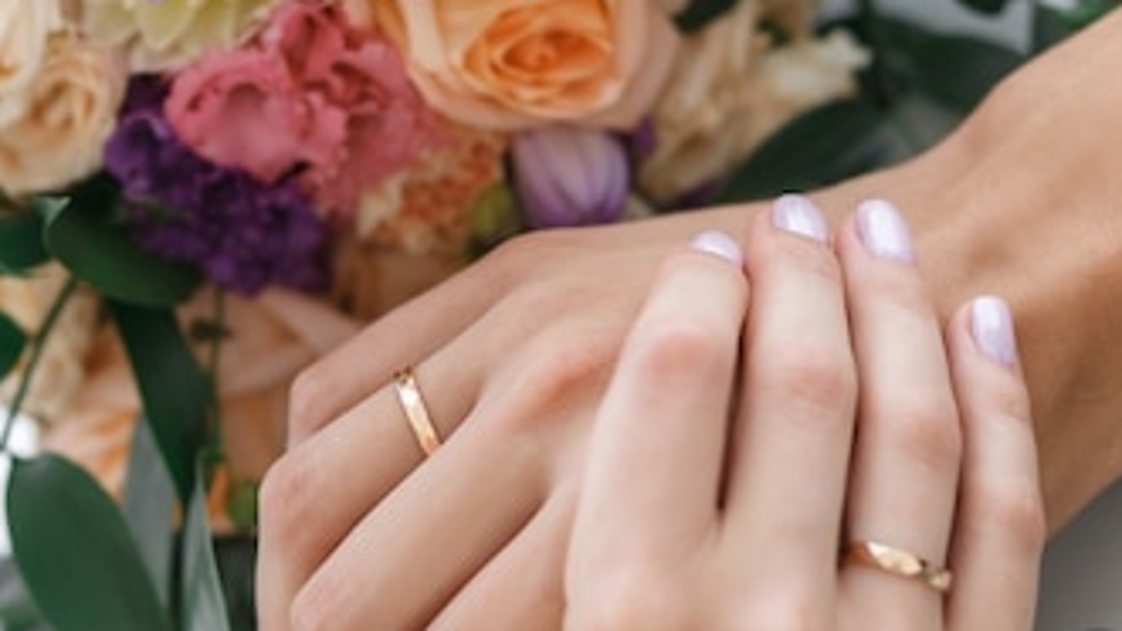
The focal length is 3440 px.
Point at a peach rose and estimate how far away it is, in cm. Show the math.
Position in the image: (530, 39)
Edge pixels: (361, 11), (672, 49)
Size in pixels = sqrt((672 - 361)^2 + (49 - 11)^2) = 313 px
Physical size ≈ 6.1 cm
Depth = focal length * physical size / size in pixels = 3440 * 6.1 / 313 = 67.0 cm
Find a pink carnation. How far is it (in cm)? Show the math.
Position in the image: (303, 106)
Edge pixels: (167, 93), (435, 120)
Size in pixels = sqrt((435 - 167)^2 + (120 - 93)^2) = 269 px
Physical size ≈ 5.2 cm
Depth = focal length * physical size / size in pixels = 3440 * 5.2 / 269 = 66.5 cm
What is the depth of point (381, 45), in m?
0.666
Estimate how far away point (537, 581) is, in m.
0.601
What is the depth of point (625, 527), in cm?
58.2
